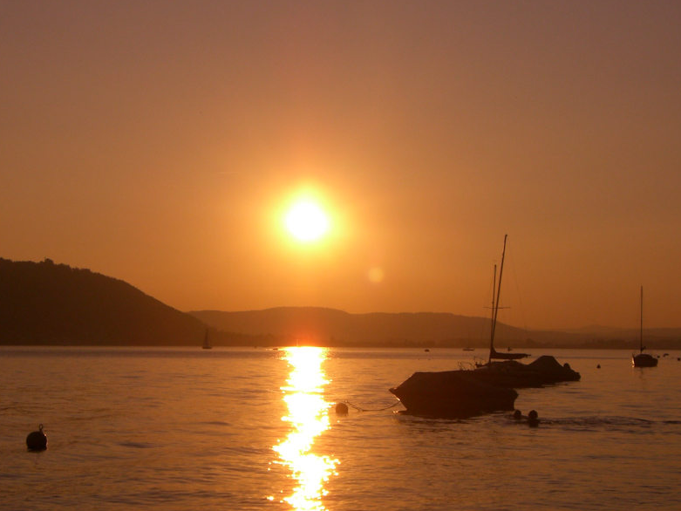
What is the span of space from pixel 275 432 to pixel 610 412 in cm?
2526

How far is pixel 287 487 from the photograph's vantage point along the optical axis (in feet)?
79.2

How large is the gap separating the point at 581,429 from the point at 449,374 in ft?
34.8

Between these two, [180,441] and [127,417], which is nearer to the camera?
[180,441]

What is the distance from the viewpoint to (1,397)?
58.5 meters

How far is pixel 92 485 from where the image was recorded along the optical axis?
2405 centimetres

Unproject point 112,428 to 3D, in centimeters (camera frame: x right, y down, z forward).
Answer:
(-1192, 908, 3953)

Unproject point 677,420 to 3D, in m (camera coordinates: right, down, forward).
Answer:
(20.70, 10.19, 47.15)

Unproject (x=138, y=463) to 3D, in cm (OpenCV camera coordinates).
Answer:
(-757, 779, 2824)

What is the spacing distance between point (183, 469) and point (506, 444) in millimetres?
15924

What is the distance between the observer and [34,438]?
3134 cm

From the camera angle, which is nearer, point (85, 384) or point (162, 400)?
point (162, 400)

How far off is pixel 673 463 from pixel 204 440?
2004 cm

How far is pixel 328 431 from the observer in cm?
4076

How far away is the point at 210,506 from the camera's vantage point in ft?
69.0

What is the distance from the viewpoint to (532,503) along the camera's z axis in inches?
872

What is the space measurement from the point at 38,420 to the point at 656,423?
35.9m

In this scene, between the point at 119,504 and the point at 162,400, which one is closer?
the point at 119,504

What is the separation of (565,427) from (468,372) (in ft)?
44.1

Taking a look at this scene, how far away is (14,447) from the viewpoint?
32.0 meters

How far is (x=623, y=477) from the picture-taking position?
2669 cm

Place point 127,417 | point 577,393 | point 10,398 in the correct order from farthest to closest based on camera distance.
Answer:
point 577,393
point 10,398
point 127,417

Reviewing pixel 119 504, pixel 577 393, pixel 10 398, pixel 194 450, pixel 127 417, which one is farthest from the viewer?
pixel 577 393
